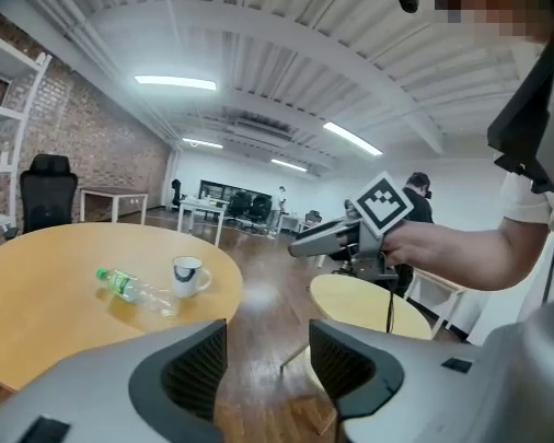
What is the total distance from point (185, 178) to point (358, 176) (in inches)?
206.53

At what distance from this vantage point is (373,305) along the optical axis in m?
0.618

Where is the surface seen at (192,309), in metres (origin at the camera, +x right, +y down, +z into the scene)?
(-0.201, 0.207, 0.333)

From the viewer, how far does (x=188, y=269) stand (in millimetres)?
343

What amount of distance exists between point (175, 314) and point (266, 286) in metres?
1.762

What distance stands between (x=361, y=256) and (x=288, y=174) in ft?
18.214

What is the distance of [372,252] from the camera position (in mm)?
224

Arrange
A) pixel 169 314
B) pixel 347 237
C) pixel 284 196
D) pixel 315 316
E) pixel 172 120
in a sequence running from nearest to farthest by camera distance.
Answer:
pixel 347 237 < pixel 169 314 < pixel 315 316 < pixel 172 120 < pixel 284 196

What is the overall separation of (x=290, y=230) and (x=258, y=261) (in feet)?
10.502

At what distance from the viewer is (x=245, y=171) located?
5.312 meters

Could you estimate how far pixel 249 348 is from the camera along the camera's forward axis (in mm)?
962

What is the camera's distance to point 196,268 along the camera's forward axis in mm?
358

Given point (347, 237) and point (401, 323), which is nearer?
point (347, 237)

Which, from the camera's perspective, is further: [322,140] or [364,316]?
[322,140]

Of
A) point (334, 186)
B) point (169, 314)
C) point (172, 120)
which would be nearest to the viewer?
point (169, 314)

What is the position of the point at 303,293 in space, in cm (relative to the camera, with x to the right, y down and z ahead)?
(34.7, 91.4, 196.8)

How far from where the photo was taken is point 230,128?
3.534 metres

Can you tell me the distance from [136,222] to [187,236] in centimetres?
333.2

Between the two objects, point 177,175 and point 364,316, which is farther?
point 177,175

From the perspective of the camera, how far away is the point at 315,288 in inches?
26.86

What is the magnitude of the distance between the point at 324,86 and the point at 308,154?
261.1 centimetres

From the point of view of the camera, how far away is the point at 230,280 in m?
0.516

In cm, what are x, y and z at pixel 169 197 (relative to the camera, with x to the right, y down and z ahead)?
(-380.1, -90.9, 520.3)
